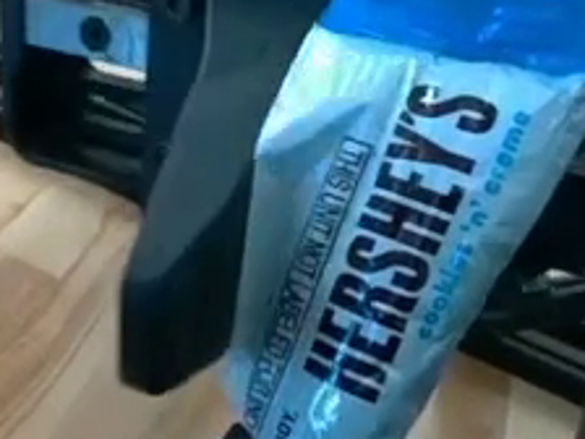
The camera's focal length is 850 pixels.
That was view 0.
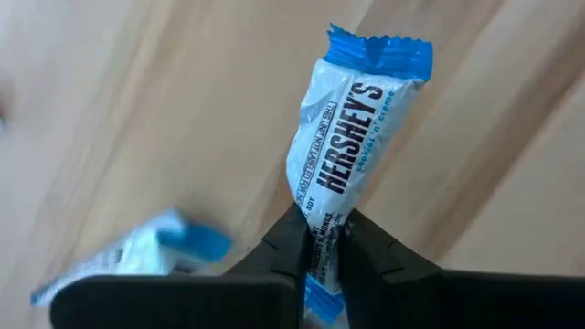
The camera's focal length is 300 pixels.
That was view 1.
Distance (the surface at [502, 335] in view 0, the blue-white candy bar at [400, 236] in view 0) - 46.8 cm
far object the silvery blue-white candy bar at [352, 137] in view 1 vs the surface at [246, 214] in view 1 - the surface at [246, 214] in view 1
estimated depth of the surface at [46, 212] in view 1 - 14.3 cm
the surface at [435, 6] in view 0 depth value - 8.3 cm
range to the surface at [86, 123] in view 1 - 13.4 cm
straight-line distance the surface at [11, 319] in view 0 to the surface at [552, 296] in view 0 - 30.4 cm
